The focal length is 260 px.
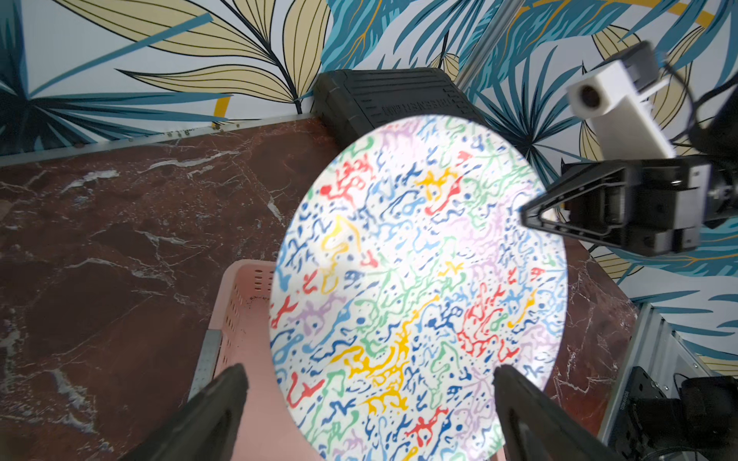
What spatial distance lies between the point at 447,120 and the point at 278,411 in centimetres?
31.7

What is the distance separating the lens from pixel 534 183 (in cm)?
21.9

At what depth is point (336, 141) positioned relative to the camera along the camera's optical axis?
0.50 meters

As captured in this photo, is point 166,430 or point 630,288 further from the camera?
point 630,288

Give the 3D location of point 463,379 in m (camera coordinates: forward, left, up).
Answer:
(0.196, -0.072, -0.107)

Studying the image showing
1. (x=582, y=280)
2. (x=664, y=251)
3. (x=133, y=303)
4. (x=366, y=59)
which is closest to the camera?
(x=664, y=251)

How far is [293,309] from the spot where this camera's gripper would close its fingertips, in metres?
0.07

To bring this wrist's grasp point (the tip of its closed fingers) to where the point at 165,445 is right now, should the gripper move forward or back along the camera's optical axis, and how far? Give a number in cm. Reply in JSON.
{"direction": "back", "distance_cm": 3.4}

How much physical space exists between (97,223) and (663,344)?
1.05 metres

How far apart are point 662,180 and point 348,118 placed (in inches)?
15.40

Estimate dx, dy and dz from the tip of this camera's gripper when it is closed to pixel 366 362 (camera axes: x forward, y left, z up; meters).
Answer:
(0.073, 0.002, -0.031)

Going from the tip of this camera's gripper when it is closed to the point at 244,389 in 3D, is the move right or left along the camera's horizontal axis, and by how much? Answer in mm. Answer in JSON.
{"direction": "left", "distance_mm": 46}

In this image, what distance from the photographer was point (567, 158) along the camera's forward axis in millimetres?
664

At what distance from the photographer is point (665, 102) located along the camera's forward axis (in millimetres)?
508

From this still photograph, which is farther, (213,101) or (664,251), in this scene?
(213,101)

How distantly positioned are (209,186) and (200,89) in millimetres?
143

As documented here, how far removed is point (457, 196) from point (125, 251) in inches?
14.63

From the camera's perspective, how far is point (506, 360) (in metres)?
0.21

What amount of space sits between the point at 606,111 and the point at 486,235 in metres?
0.14

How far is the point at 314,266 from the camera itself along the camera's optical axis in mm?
150

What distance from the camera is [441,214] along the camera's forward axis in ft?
0.62

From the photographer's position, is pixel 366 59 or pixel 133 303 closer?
pixel 133 303

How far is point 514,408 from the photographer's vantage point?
8.2cm

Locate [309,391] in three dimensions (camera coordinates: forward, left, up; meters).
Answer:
(0.155, 0.035, -0.091)

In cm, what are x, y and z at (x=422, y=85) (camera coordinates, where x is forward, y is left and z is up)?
(58.7, -12.2, 30.6)

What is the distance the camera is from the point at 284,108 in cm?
51.1

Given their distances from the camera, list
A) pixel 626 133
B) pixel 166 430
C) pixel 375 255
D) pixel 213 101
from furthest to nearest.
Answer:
pixel 213 101
pixel 626 133
pixel 375 255
pixel 166 430
